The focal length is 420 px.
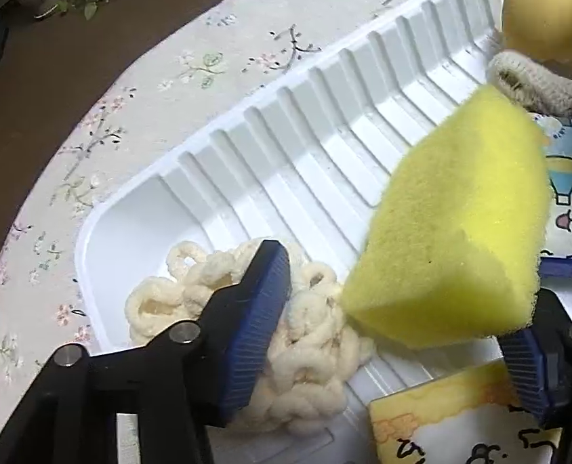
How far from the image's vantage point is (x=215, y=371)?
0.082 metres

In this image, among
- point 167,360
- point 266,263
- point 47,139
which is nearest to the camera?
point 167,360

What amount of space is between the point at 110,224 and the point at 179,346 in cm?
9.3

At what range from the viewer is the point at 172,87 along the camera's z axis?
210mm

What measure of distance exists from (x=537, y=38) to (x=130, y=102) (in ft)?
0.684

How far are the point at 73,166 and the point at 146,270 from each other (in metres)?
0.091

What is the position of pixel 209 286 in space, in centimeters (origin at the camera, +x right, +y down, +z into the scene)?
(-2.5, 1.8, 13.3)

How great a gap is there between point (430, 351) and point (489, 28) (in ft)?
0.489

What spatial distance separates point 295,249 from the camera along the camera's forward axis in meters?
0.149

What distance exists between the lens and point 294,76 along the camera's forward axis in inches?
6.01

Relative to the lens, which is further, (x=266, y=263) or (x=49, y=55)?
(x=49, y=55)

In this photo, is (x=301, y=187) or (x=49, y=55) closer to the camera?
(x=301, y=187)

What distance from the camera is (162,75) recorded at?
21.7 cm

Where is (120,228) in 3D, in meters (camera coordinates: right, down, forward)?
(-0.068, 0.001, 0.162)

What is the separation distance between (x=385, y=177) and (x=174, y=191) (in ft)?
0.275

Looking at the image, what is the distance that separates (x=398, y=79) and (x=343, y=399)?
0.129m

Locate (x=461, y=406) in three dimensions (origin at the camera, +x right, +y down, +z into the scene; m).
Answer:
(0.044, 0.050, 0.100)

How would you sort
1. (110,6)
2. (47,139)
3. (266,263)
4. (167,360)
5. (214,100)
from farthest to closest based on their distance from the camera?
(110,6) → (47,139) → (214,100) → (266,263) → (167,360)

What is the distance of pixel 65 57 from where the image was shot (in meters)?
1.080

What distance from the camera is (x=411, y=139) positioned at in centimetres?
16.0

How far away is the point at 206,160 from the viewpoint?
0.160 metres

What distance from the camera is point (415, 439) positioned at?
10.0 centimetres

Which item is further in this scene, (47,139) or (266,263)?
(47,139)
